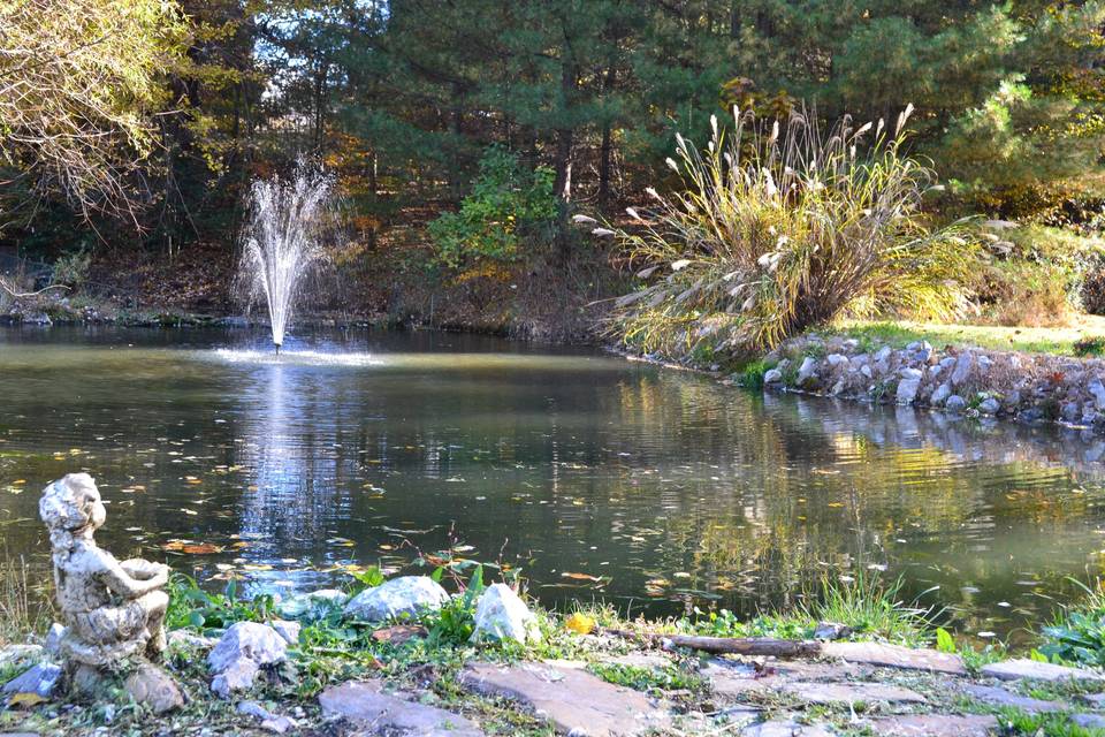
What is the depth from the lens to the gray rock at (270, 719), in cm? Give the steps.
Edge pixels: (238, 703), (294, 729)
Actual size across the line of sight ~ 16.4 cm
Apparent size = sqrt((294 - 238)**2 + (729 - 703)**2) = 62 px
Focal length ~ 1120 px
Depth = focal length * actual size / apparent size = 1120 * 16.4 / 62 = 296.3 cm
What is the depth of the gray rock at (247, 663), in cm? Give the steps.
Edge pixels: (210, 688), (279, 632)
Actual size across the line of sight ~ 25.6 cm
Apparent size = sqrt((279 - 210)**2 + (688 - 632)**2) = 89 px
Depth = focal length * actual size / apparent size = 1120 * 25.6 / 89 = 322.2 cm
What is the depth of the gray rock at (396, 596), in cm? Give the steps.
Edge pixels: (344, 611), (448, 594)
Actual size across the line of sight ~ 37.1 cm
Apparent size = sqrt((448 - 344)**2 + (611 - 594)**2) = 105 px
Depth = focal length * actual size / apparent size = 1120 * 37.1 / 105 = 395.7 cm
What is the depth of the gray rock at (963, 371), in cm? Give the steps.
Edge pixels: (969, 352), (954, 386)
Actual size across the line of sight ~ 38.9 cm
Apparent size = sqrt((969 - 954)**2 + (386 - 352)**2) = 37 px
Depth = focal length * actual size / apparent size = 1120 * 38.9 / 37 = 1177.5 cm
